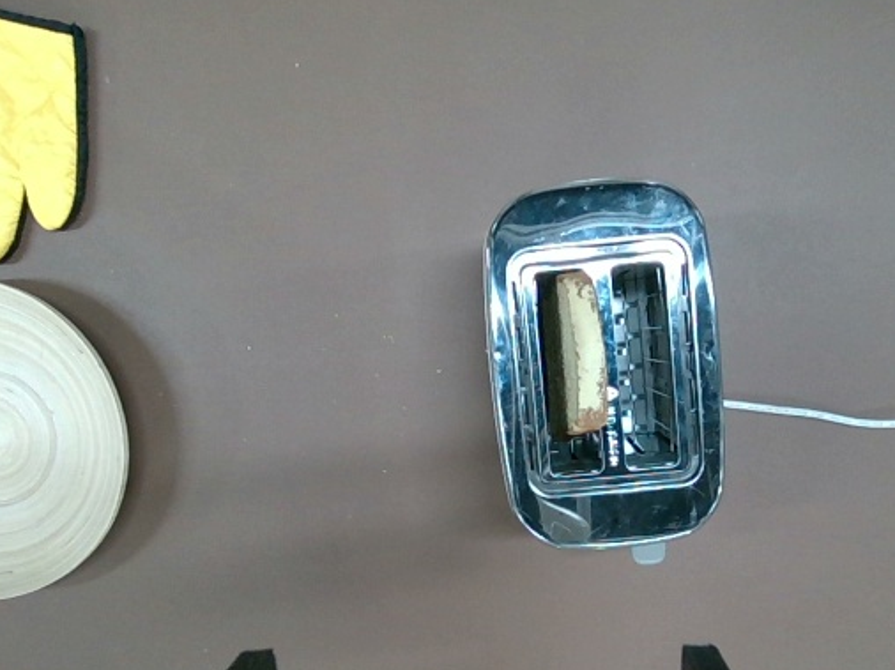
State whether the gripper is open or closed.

The gripper is open.

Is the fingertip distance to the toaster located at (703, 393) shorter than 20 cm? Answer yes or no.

no

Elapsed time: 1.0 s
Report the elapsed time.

The elapsed time is 1.0 s.

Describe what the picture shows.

A shiny metal toaster with a slice of bread in its left slot sits on a brown surface, with a yellow oven mitt and a round pale plate partly visible on the left and two dark gripper tips at the bottom edge.

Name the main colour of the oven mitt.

Yellow with black trim

